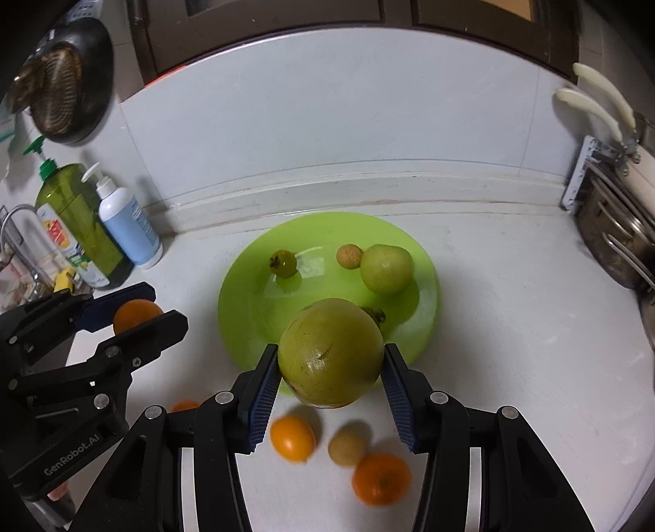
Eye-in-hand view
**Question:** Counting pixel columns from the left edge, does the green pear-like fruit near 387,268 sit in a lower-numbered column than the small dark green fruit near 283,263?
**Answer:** no

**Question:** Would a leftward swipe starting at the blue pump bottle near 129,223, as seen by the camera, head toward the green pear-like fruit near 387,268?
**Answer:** no

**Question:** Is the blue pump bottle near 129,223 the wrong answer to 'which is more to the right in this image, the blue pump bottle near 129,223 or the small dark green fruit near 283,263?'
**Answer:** yes

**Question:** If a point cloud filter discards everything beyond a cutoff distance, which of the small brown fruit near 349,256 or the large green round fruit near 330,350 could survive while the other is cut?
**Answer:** the large green round fruit

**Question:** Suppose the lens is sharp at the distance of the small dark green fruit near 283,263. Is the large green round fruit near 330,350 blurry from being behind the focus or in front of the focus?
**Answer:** in front of the focus

